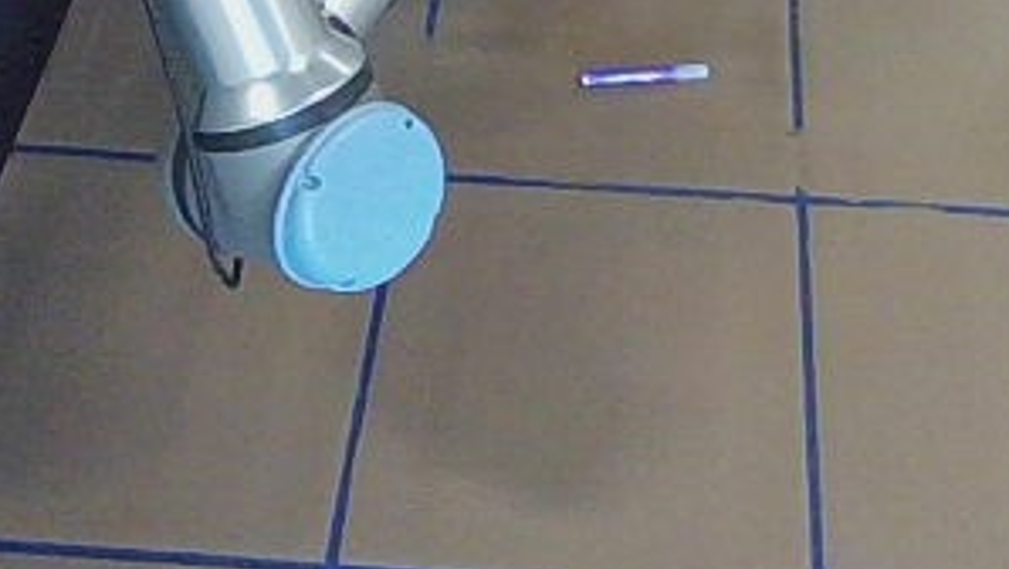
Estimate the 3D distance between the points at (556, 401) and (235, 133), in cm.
48.4
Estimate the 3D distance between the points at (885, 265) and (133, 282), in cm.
71.4
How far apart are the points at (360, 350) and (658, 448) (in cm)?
28.5
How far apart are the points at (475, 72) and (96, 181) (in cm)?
40.0
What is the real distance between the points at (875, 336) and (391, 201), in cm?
57.0
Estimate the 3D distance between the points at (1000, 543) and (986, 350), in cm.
18.4
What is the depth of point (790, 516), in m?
1.050
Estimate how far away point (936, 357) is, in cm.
113.8
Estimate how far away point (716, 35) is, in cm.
136.6
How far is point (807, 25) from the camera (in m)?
1.380
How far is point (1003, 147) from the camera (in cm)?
127.8
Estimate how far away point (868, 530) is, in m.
1.041
